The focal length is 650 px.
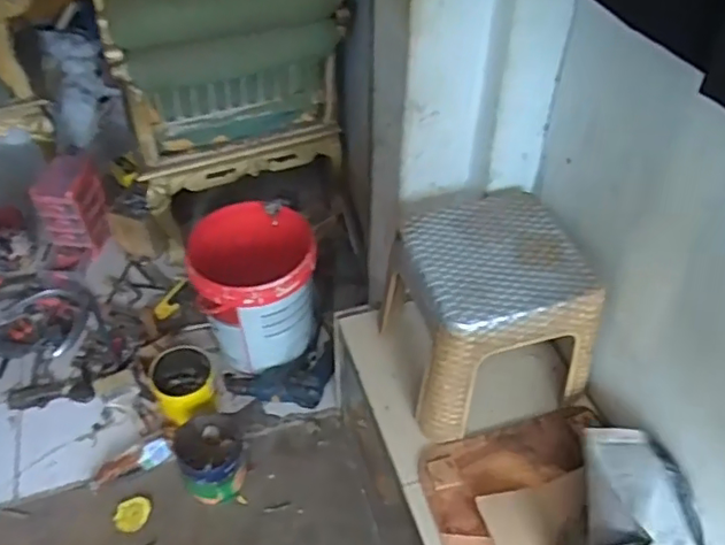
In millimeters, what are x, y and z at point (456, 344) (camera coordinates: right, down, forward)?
(146, 111, 1005)

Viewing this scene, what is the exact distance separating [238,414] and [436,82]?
0.963 metres

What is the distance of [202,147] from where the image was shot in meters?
1.768

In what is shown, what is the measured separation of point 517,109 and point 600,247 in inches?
10.78

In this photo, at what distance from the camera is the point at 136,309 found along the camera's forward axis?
181.8 centimetres

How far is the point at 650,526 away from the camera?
3.266 feet

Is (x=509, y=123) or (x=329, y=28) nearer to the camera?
(x=509, y=123)

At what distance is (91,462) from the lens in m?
1.543

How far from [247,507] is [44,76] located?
1785 millimetres

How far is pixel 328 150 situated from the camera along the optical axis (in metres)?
1.900

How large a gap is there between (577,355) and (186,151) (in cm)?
116.3

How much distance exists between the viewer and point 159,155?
1.725 m

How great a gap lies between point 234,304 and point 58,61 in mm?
1553

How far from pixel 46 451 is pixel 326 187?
3.459 ft

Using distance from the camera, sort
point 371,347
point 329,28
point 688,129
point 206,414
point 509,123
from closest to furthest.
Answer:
point 688,129
point 509,123
point 371,347
point 206,414
point 329,28

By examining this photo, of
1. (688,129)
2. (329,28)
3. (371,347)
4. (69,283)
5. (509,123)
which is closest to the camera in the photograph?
(688,129)

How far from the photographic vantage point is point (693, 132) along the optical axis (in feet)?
2.710

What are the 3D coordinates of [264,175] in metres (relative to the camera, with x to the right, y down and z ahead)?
(-0.286, -0.284, 1.891)

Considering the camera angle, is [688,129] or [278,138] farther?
[278,138]

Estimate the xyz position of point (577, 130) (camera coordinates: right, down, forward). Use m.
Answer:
(0.359, -0.238, 1.084)

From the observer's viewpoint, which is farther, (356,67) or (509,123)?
(356,67)

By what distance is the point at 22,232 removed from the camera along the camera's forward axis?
196.4 centimetres

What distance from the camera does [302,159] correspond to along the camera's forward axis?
190.0 cm
